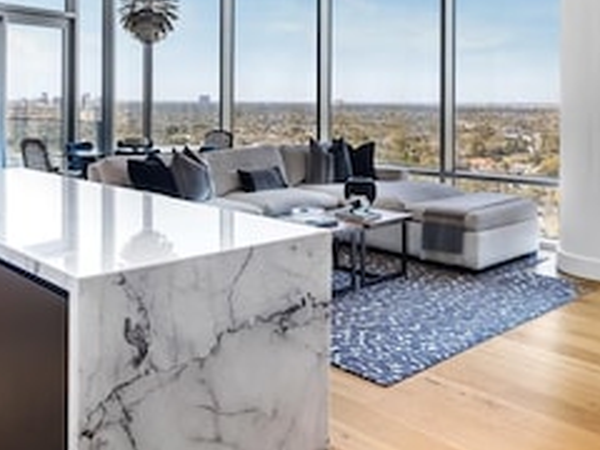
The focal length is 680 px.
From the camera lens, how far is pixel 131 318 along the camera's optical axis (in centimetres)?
166

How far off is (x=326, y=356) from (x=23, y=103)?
5890mm

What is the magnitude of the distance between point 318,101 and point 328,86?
20 centimetres

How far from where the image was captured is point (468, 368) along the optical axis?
3.62 m

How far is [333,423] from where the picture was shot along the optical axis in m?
2.99

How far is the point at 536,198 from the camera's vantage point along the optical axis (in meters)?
6.22

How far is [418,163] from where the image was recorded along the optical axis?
22.7ft

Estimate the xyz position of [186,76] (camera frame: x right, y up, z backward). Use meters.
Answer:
(-1.45, 1.89, -8.33)

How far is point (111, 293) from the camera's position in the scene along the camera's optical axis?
160 centimetres

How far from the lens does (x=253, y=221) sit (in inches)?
91.1

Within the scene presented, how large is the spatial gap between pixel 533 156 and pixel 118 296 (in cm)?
523

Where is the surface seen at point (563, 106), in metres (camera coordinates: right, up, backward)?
(1.96, 0.93, -5.34)

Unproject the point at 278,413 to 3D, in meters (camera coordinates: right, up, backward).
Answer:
(-0.08, -0.53, -2.09)

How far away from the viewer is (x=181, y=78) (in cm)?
833

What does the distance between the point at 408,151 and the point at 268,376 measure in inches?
205

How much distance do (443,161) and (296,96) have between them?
194cm

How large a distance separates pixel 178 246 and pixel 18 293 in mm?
441

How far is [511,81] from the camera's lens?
6168mm
